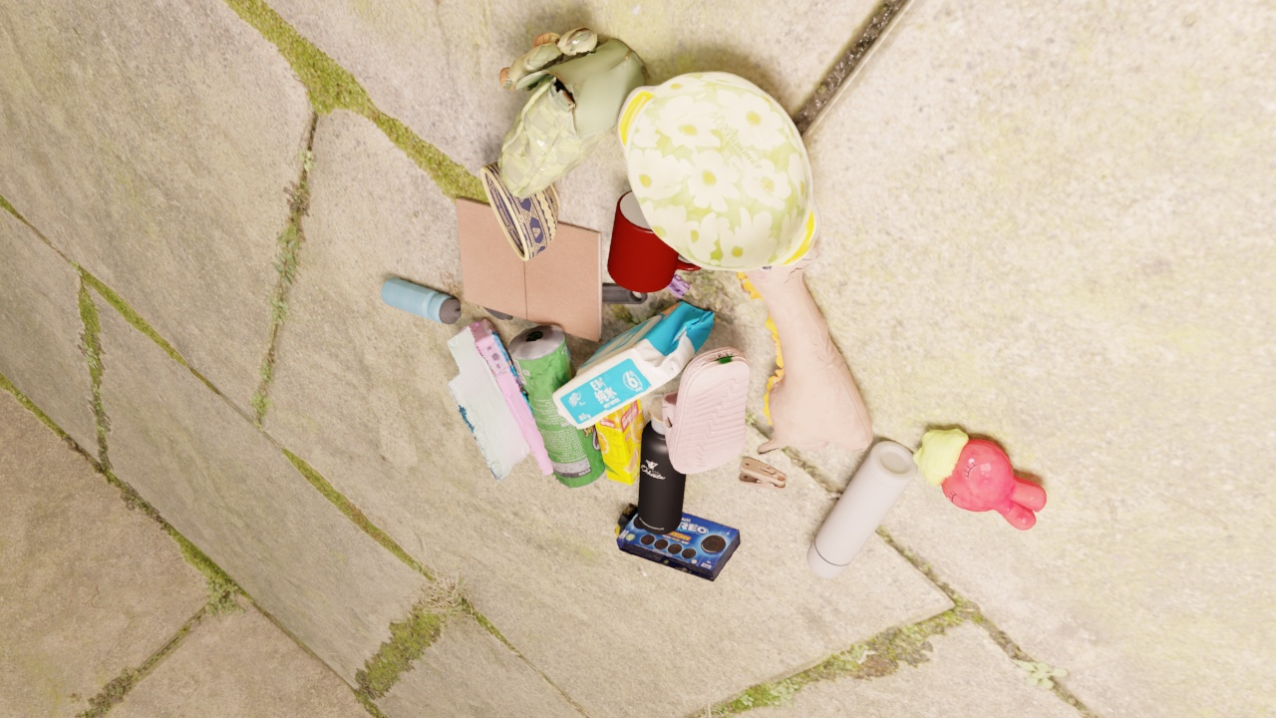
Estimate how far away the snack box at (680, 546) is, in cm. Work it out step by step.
Opposite edges: (626, 522), (731, 557)
Physical size across the view ≈ 14.9 cm
Apparent size = √((731 − 626)² + (557 − 522)²) = 111 px
Focal length ≈ 910 px
Depth = focal length × physical size ÷ apparent size = 910 × 14.9 ÷ 111 = 122.2 cm
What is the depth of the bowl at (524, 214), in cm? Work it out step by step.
Opposite edges: (490, 163), (539, 253)
Physical size across the view ≈ 11.4 cm
Apparent size = √((539 − 490)² + (253 − 163)²) = 102 px
Depth = focal length × physical size ÷ apparent size = 910 × 11.4 ÷ 102 = 101.7 cm
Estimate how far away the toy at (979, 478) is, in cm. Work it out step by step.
Opposite edges: (914, 453), (1046, 502)
Physical size across the view ≈ 14.2 cm
Apparent size = √((1046 − 914)² + (502 − 453)²) = 141 px
Depth = focal length × physical size ÷ apparent size = 910 × 14.2 ÷ 141 = 91.6 cm
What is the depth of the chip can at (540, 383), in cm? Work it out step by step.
Opposite edges: (531, 326), (589, 484)
Physical size across the view ≈ 21.3 cm
Apparent size = √((589 − 531)² + (484 − 326)²) = 168 px
Depth = focal length × physical size ÷ apparent size = 910 × 21.3 ÷ 168 = 115.4 cm
